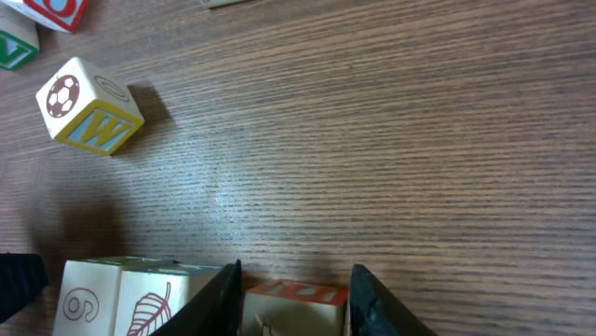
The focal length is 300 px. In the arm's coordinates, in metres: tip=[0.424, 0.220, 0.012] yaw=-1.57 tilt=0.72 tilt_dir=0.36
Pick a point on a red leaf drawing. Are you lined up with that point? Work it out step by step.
Red leaf drawing: at (152, 314)
Going straight down, the gripper lands at: (304, 274)
Gap right in the image ≈ -0.046 m
Gap up in the image ≈ -0.013 m
Image right, in the arm's axes = (cos(yaw), sin(yaw)) = (cos(-1.57), sin(-1.57)) = (0.001, -1.000)
Image up, in the arm's axes = (-sin(yaw), cos(yaw)) = (1.000, 0.001)
Move = gap right × image right + gap up × image up = -0.046 × (0.001, -1.000) + (-0.013) × (1.000, 0.001) = (-0.013, 0.046) m
Target = tip + move = (0.424, 0.220) + (-0.013, 0.046) = (0.411, 0.266) m
Distance to move = √((-0.013)² + 0.046²) = 0.048 m
Lined up (within 0.02 m)? 0.048 ≥ 0.02, so no
